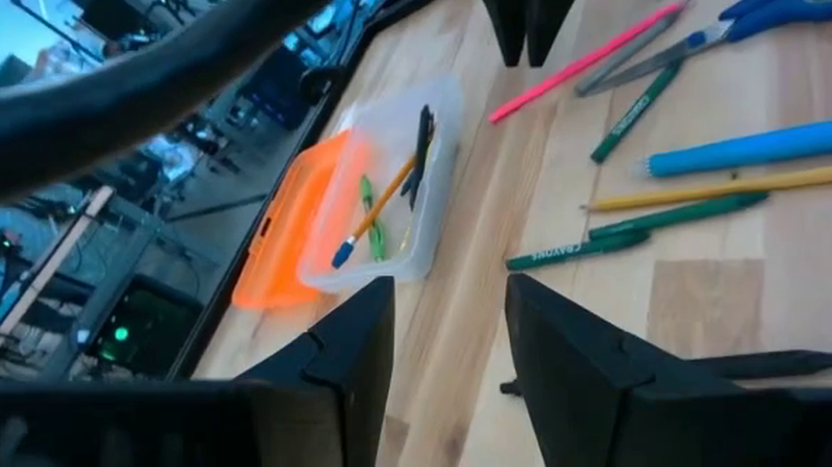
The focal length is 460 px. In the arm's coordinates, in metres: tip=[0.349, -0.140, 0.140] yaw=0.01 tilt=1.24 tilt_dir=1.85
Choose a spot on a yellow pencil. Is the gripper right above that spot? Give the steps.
Yellow pencil: at (725, 187)
Going straight down, the gripper lands at: (651, 465)
Offset right in the image ≈ 0.082 m
Offset up in the image ≈ 0.111 m
Image right, in the arm's axes = (cos(yaw), sin(yaw)) = (cos(0.01), sin(0.01)) = (1.000, 0.010)
Image up, in the arm's axes = (-sin(yaw), cos(yaw)) = (-0.010, 1.000)
Move = offset right × image right + offset up × image up = 0.082 × (1.000, 0.010) + 0.111 × (-0.010, 1.000) = (0.081, 0.112) m
New position = tip + move = (0.349, -0.140) + (0.081, 0.112) = (0.430, -0.028) m
Length of the move = √(0.081² + 0.112²) = 0.138 m
Lined up (within 0.02 m)? 0.138 ≥ 0.02, so no
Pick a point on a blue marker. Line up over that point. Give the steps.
Blue marker: at (753, 149)
Going straight down, the gripper lands at: (651, 465)
Offset right in the image ≈ 0.101 m
Offset up in the image ≈ 0.121 m
Image right, in the arm's axes = (cos(yaw), sin(yaw)) = (cos(0.01), sin(0.01)) = (1.000, 0.010)
Image up, in the arm's axes = (-sin(yaw), cos(yaw)) = (-0.010, 1.000)
Move = offset right × image right + offset up × image up = 0.101 × (1.000, 0.010) + 0.121 × (-0.010, 1.000) = (0.100, 0.122) m
New position = tip + move = (0.349, -0.140) + (0.100, 0.122) = (0.449, -0.018) m
Length of the move = √(0.100² + 0.122²) = 0.158 m
Lined up already (within 0.02 m)? 0.158 ≥ 0.02, so no
